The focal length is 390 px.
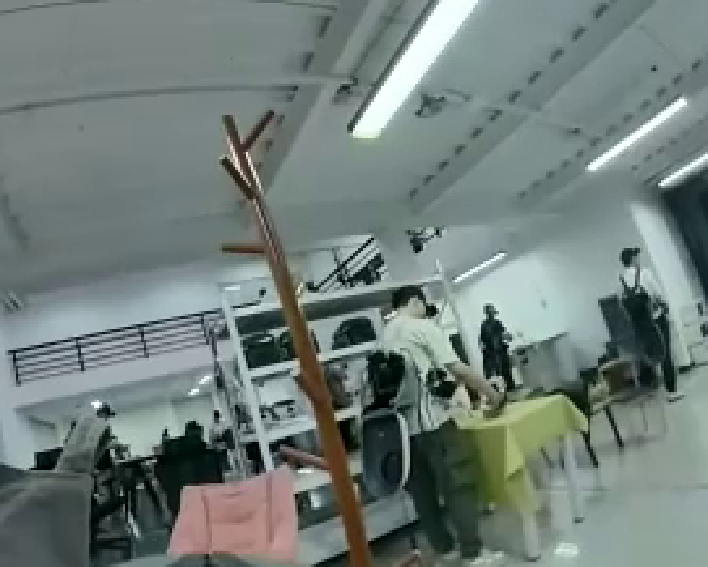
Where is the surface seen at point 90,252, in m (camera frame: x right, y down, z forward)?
(-1.901, -0.305, 2.488)

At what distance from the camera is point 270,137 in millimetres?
2547

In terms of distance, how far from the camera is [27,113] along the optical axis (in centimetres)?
144.0

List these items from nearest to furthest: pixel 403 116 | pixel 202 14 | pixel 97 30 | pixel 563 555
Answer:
pixel 97 30
pixel 202 14
pixel 563 555
pixel 403 116

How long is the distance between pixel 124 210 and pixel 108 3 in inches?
61.33

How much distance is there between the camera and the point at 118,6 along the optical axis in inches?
51.22

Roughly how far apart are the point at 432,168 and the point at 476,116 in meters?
0.678

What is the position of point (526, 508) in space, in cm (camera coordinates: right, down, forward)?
(92.0, 104.7, 180.8)

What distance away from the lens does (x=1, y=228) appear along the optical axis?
1.777 metres

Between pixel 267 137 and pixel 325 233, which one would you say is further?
pixel 325 233

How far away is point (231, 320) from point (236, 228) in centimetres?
113.9

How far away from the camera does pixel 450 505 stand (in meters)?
1.947

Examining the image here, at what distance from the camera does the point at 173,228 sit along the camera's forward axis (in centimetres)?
291.1

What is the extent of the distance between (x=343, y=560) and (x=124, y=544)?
1637mm

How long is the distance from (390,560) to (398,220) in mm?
2965

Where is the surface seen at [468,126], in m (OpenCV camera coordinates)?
(0.966, -1.268, 3.334)

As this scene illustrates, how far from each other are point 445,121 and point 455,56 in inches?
26.81

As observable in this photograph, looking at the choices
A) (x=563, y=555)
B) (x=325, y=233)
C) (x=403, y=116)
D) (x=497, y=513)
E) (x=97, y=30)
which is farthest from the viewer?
(x=325, y=233)

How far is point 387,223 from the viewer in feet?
13.064

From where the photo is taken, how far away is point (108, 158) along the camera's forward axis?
2.003m

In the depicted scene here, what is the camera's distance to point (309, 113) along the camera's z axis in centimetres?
223.1

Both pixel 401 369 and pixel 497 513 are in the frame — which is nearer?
pixel 401 369

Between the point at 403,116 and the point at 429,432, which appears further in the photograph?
the point at 403,116
